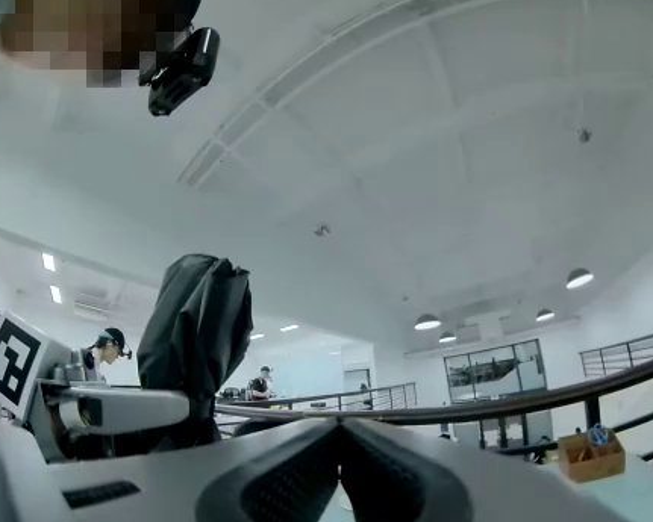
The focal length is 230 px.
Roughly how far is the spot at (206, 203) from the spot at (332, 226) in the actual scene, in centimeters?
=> approximately 187.2 cm
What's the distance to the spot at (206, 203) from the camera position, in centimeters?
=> approximately 276.3 cm
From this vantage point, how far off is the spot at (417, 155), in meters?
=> approximately 2.650 m
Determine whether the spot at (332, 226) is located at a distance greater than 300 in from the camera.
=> no
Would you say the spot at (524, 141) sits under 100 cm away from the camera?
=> no
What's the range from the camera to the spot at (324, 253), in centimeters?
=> approximately 427.9 cm
